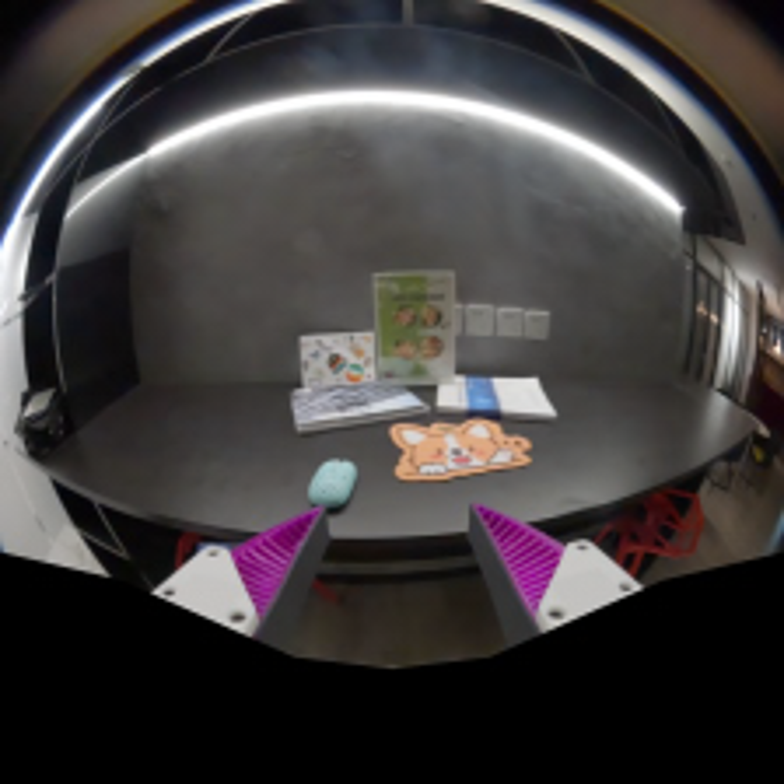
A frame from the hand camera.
Input: What is the true 3D distance from the orange patterned mouse mat at (456, 446) to the dark table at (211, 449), in inches? Leave out the unit.
Output: 19
Input: How far does the camera sit from the upright green-and-white card, in inches? Leave out the unit.
Output: 32
Input: Please tell me the depth of the small pale teal mouse as seen from the camera. Give it in inches. Leave out the unit.
Output: 17
